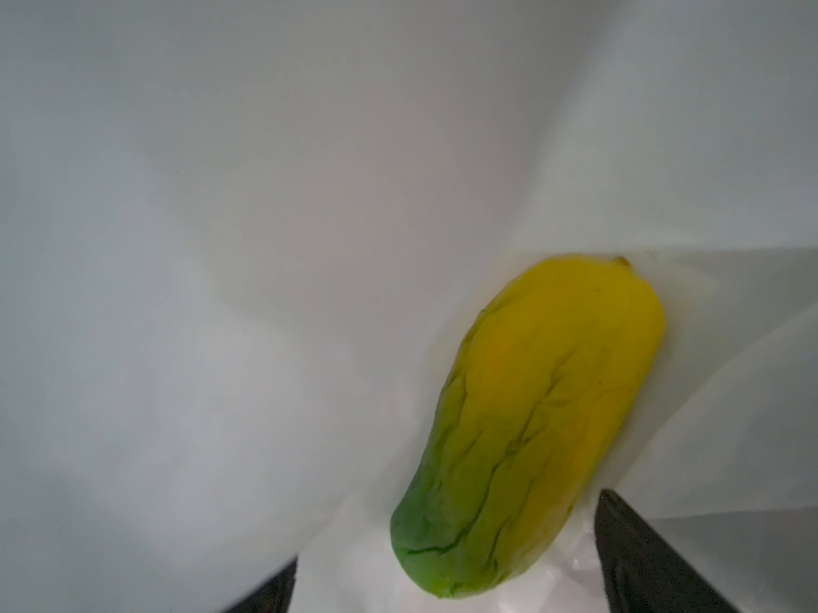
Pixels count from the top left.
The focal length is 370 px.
which way to nudge the arm for the mango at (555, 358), left or right
Answer in a sentence. -> From the hand's current position, the mango is to the right.
how far is the mango in front of gripper along the direction its pointing
Answer in a sentence. -> Along the gripper's pointing direction, the mango lies ahead of the fingertips by 2.6 cm.
How much higher or lower than the tool line is the mango, as seen by the wrist camera? Answer in a sentence. -> Seen from the wrist camera, the mango sits off the gripper axis vertically, at 2.5 cm up.
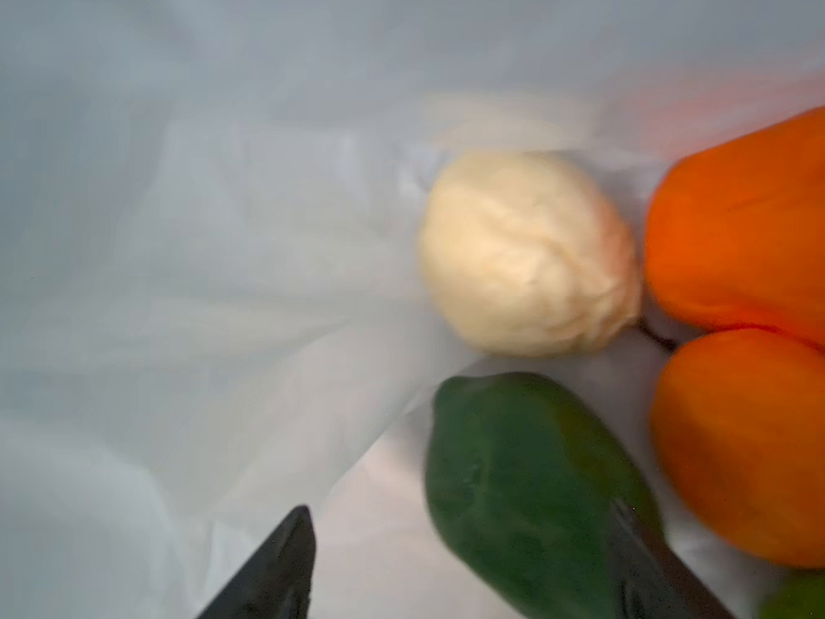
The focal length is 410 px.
which way to nudge the arm for the green avocado at (543, 512), left or right
Answer in a sentence. -> From the hand's current position, the green avocado at (543, 512) is to the right.
how far is the green avocado at (543, 512) in front of gripper along the direction its pointing
Answer in a sentence. -> Along the gripper's pointing direction, the green avocado at (543, 512) lies ahead of the fingertips by 1.4 cm.
